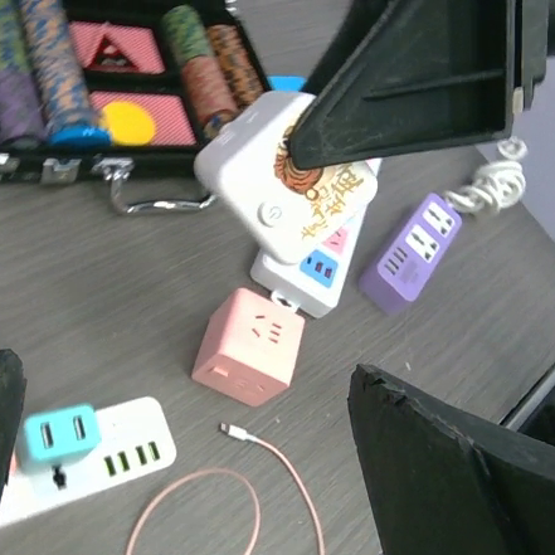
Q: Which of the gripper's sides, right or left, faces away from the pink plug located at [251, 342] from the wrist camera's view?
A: Left.
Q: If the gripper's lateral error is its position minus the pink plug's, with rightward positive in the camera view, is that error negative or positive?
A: Negative.
